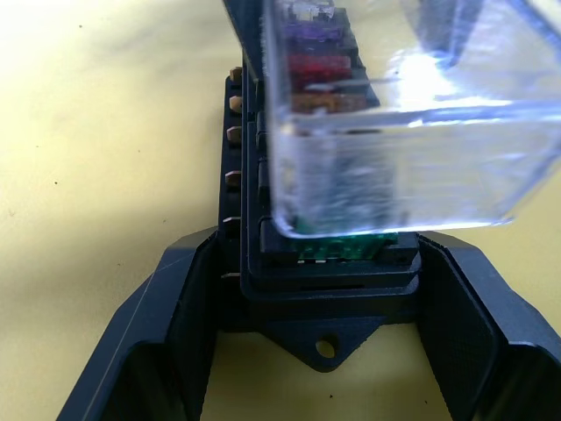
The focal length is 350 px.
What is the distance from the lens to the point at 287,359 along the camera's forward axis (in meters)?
0.084

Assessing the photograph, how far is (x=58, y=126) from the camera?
0.137 meters

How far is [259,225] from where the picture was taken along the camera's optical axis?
0.072 meters

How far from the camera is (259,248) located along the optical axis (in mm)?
71

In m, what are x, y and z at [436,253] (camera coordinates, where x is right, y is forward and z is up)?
(0.034, 0.074, -0.009)

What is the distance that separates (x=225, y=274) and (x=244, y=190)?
20mm

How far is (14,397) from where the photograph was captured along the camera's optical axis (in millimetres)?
81

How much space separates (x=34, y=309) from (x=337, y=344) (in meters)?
0.082

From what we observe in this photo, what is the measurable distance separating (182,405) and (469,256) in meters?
0.063

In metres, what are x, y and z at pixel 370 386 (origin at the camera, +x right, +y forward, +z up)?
(0.022, 0.083, -0.042)

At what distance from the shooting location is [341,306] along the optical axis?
75mm

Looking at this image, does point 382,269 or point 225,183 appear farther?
point 225,183

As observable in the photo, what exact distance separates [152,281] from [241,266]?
0.018m

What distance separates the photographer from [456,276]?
0.067m

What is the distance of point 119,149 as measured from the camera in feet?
0.419

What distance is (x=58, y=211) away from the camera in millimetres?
112

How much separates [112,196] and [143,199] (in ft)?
0.037

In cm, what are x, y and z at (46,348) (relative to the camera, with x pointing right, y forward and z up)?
(-6.0, 8.7, -3.5)

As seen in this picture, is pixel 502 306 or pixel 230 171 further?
pixel 230 171
